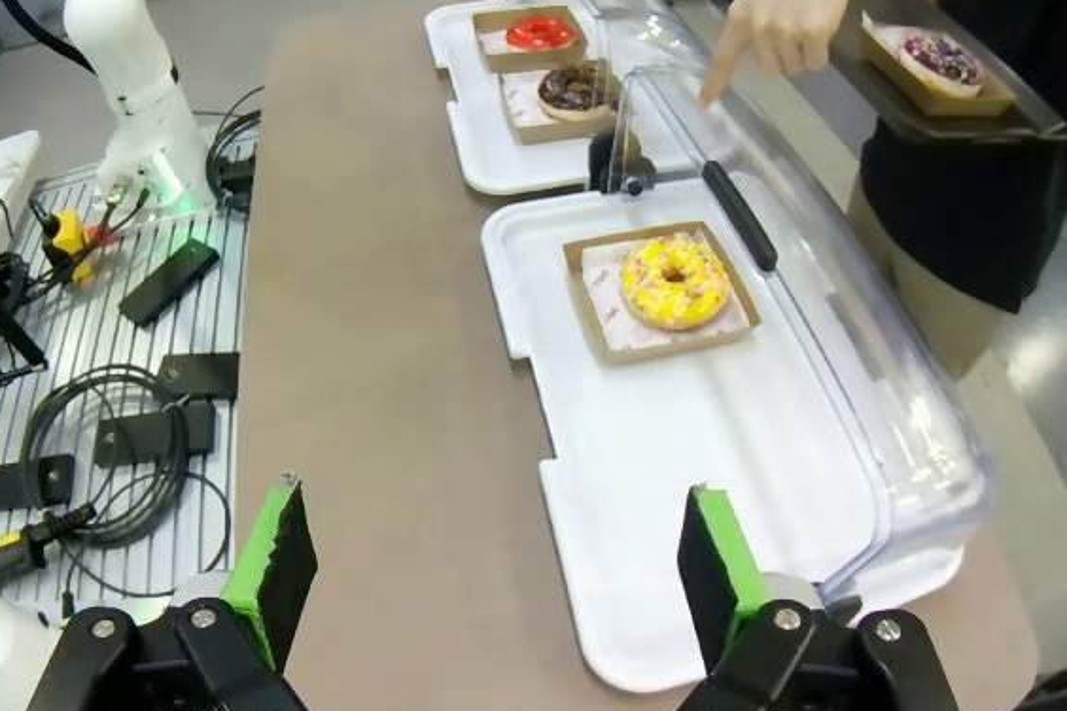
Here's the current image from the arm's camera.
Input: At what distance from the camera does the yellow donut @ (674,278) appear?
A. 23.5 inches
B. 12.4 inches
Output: A.
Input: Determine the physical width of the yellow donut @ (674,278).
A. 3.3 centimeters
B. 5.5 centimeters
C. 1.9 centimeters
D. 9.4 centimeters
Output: D.
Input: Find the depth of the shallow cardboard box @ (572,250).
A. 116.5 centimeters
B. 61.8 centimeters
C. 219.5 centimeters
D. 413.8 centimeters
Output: B.
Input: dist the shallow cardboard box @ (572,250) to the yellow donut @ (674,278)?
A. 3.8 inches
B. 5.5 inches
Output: A.
